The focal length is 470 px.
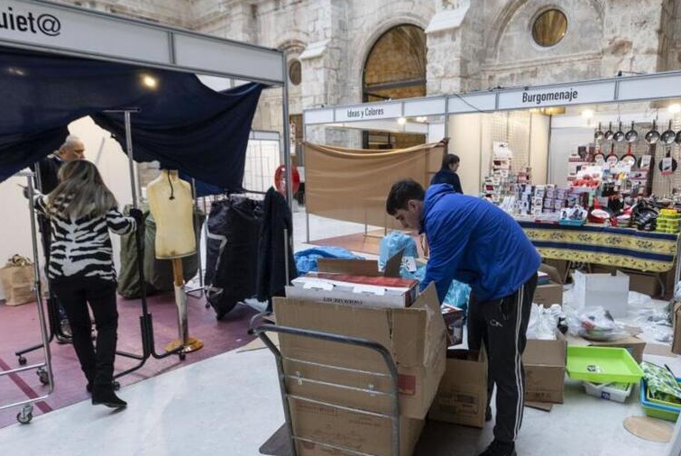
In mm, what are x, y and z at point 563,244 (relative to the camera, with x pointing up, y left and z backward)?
(-196, -2587, -5365)

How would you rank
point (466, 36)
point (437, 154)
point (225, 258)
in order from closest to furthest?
point (225, 258), point (437, 154), point (466, 36)

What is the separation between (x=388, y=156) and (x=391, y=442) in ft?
17.8

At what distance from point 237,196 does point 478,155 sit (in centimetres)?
486

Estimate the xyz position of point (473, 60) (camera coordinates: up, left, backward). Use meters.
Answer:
(3.88, -3.10, -10.98)

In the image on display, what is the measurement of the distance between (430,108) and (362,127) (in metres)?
2.13

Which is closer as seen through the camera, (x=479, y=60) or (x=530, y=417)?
(x=530, y=417)

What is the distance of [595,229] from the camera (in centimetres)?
515

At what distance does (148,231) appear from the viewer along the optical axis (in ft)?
17.0

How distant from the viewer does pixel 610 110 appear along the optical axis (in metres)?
8.61

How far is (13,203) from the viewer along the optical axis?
532cm

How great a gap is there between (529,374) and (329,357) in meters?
1.61

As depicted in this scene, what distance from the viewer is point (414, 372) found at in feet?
5.80

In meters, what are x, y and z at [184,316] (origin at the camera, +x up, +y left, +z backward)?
(-0.71, 1.24, -3.84)

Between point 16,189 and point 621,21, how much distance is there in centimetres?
973

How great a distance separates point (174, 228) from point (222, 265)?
2.88 feet

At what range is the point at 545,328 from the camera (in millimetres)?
3181

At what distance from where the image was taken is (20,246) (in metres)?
5.39

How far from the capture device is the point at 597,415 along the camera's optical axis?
2.69 meters

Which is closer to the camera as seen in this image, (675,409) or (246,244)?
(675,409)

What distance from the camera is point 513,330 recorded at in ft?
7.09

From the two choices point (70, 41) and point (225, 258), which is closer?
point (70, 41)

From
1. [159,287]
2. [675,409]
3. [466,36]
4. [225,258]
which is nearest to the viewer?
[675,409]
